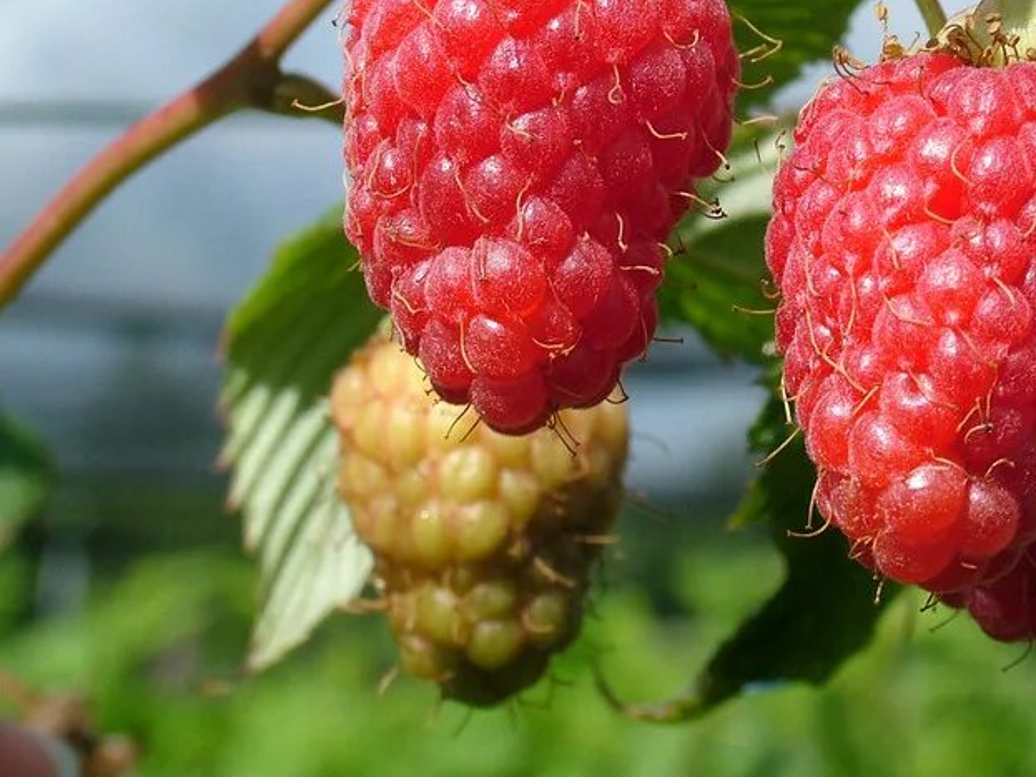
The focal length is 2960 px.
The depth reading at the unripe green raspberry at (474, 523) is 176 mm.
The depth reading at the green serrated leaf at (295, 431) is 192 mm.
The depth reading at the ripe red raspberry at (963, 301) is 131 mm.
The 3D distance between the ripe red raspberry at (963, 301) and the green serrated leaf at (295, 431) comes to 74 mm.
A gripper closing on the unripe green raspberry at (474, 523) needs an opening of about 17 mm.
